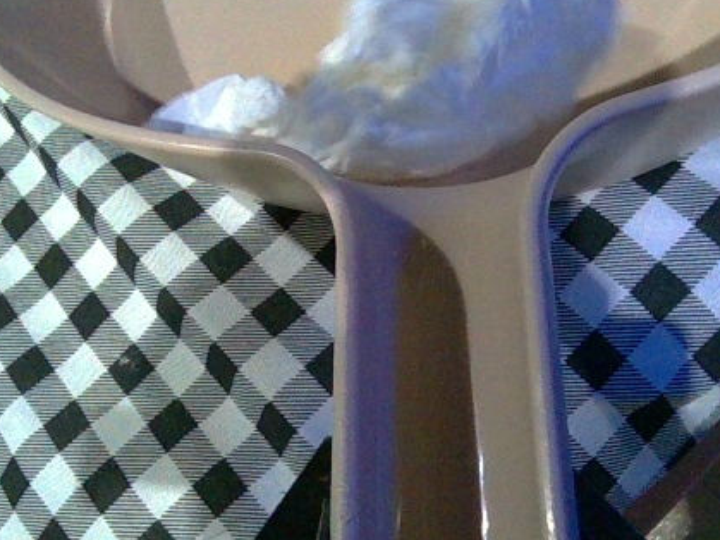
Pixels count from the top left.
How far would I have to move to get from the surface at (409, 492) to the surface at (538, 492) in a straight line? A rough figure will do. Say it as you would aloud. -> Two centimetres.
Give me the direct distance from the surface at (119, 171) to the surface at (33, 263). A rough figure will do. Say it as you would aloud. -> Four centimetres.
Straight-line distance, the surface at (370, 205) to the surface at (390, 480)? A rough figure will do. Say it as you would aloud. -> Four centimetres.
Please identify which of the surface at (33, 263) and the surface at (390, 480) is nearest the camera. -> The surface at (390, 480).
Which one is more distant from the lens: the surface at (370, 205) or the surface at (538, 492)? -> The surface at (370, 205).
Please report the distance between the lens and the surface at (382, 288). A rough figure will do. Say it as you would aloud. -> Ten centimetres.
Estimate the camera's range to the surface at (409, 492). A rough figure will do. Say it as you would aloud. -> Nine centimetres.
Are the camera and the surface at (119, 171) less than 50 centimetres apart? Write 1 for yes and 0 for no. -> 1
